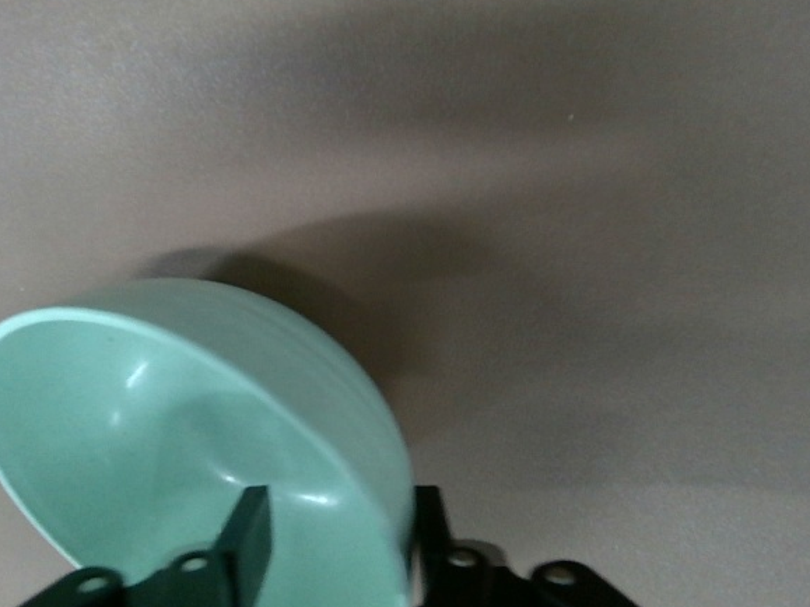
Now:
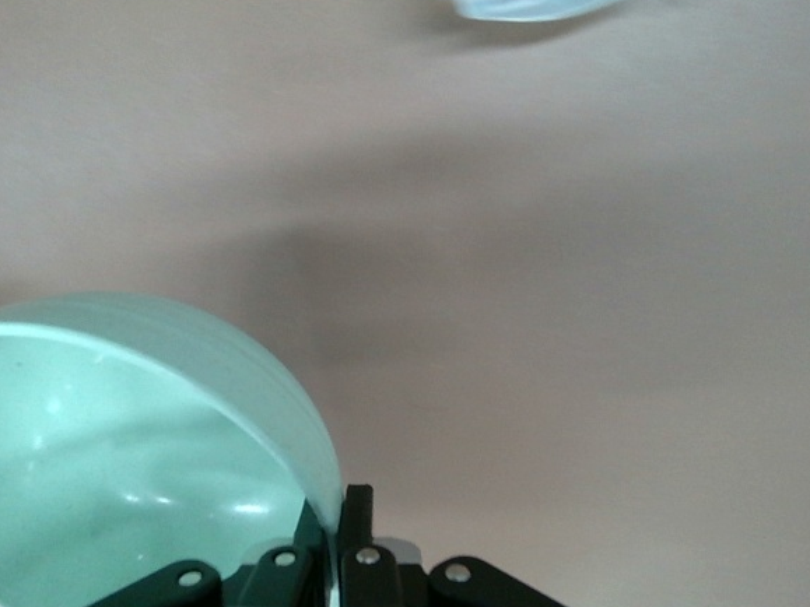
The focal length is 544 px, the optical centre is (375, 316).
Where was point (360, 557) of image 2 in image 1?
on the gripper
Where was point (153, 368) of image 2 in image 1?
moved
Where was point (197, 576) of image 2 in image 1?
on the gripper
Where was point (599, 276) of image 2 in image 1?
[127, 191]
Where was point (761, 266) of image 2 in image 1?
[380, 147]
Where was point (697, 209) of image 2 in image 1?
[221, 24]
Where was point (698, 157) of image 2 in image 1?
out of view
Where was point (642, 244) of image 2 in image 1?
[162, 118]
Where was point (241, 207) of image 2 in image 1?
out of view
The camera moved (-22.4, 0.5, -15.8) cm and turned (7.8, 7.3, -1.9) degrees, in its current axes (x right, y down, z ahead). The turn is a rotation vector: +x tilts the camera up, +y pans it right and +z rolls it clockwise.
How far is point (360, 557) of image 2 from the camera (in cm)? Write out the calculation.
Match in image 1: it moves with the camera, so can't triangulate
Estimated depth ≈ 11.7 cm
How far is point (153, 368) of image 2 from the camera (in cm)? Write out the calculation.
Match in image 1: it moved, so can't triangulate
Estimated depth ≈ 12.1 cm
